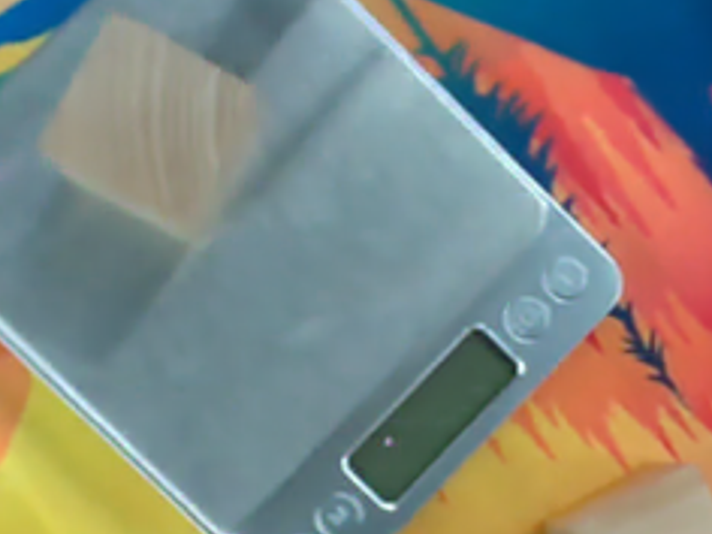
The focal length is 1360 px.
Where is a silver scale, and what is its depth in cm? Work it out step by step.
Position in the image: (297, 360)
Edge pixels: (50, 44), (464, 457)
Size in pixels = √((464 − 50)² + (457 − 44)²) = 585 px
Real size ≈ 12.5 cm
Depth = focal length × real size ÷ size in pixels = 1360 × 12.5 ÷ 585 = 29.1 cm
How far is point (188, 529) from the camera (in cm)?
30.2
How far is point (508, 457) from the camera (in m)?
0.311
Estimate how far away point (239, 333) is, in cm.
29.2
